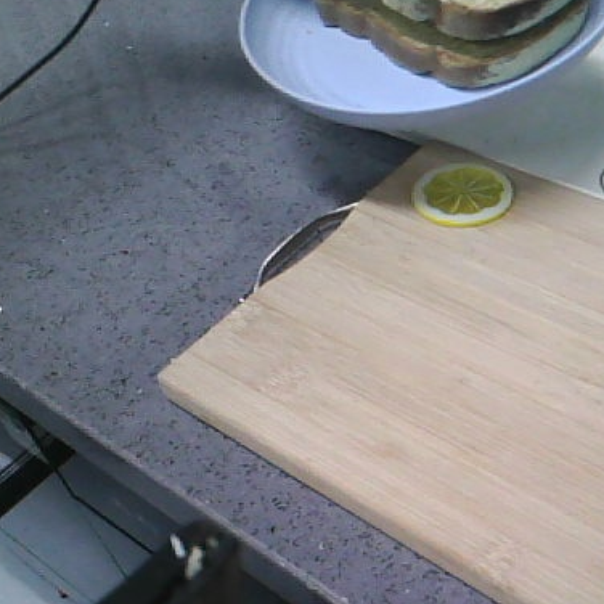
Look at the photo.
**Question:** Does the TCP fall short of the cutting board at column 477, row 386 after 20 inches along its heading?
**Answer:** No.

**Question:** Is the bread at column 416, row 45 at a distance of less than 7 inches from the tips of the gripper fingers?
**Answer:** No.

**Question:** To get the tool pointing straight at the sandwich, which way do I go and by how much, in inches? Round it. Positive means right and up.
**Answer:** [+1, +3]

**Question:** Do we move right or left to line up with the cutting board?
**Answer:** right

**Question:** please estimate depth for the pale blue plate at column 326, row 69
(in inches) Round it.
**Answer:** 19

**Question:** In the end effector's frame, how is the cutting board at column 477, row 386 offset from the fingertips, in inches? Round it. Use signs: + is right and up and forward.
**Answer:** [+1, -3, +10]

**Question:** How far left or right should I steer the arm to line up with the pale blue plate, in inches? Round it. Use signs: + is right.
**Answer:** -2

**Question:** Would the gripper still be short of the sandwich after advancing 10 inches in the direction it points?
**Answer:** Yes.

